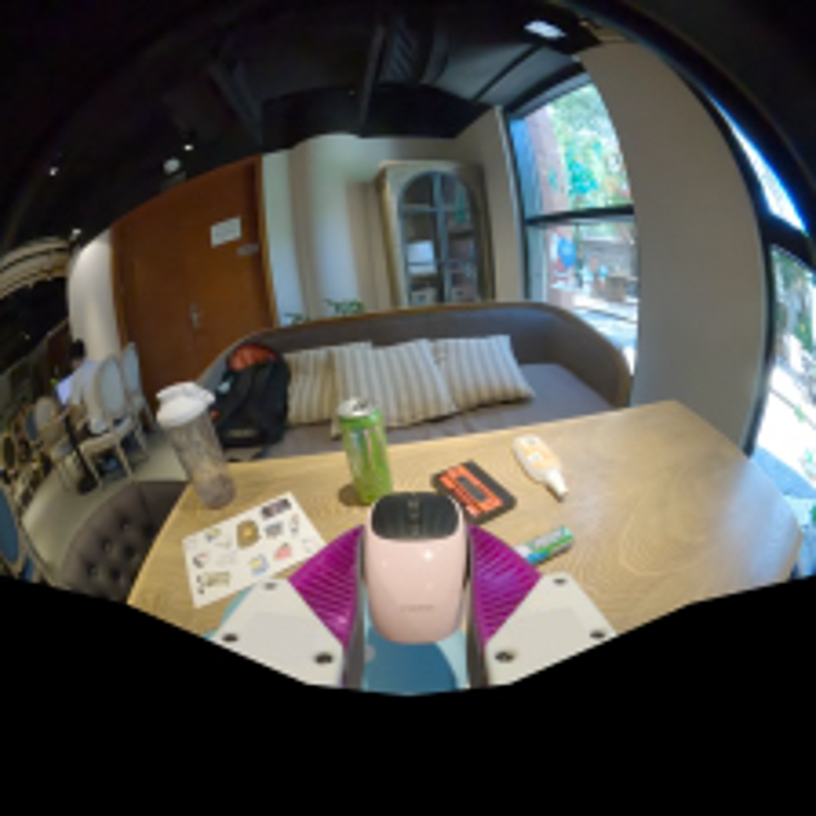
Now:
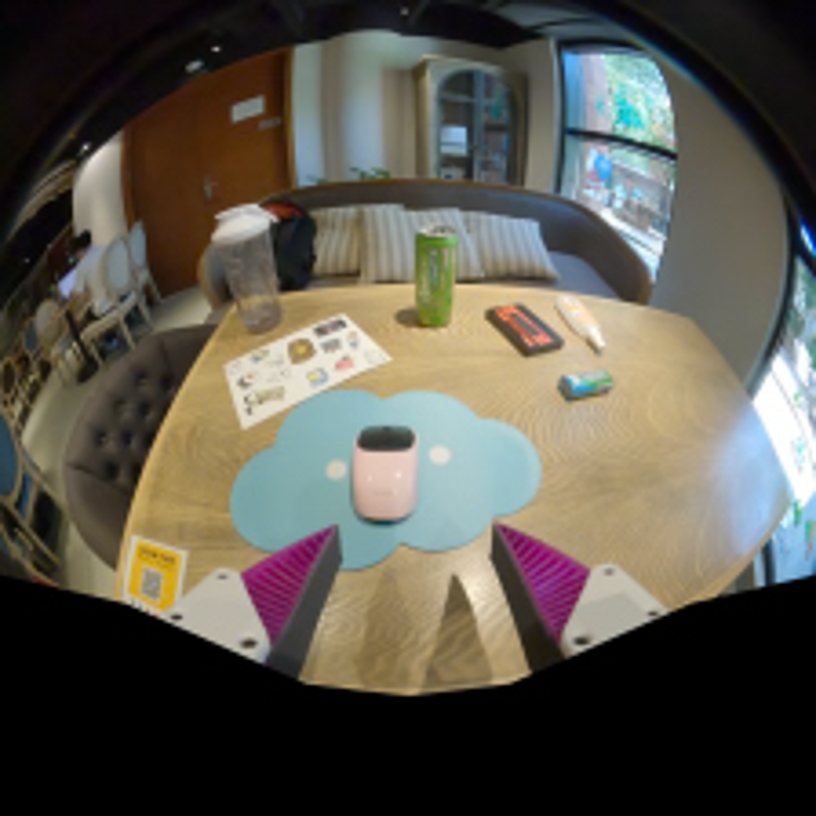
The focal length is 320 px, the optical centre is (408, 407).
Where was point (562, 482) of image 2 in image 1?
hidden
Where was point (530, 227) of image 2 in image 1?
[499, 344]
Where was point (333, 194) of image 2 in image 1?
[304, 335]
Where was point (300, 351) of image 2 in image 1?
[247, 534]
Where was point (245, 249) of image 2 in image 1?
[189, 431]
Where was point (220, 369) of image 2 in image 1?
[180, 543]
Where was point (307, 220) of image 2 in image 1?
[281, 364]
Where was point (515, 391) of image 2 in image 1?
hidden
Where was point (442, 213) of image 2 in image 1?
[409, 346]
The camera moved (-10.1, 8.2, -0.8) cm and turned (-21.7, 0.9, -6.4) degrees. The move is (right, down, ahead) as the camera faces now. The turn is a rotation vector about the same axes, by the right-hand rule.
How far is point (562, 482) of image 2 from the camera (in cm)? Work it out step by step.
Match in image 1: hidden, so can't triangulate
Estimated depth ≈ 29.4 cm
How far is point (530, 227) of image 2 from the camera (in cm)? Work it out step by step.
Match in image 1: (499, 344)
Lens distortion: too large to triangulate
Estimated depth ≈ 114.8 cm
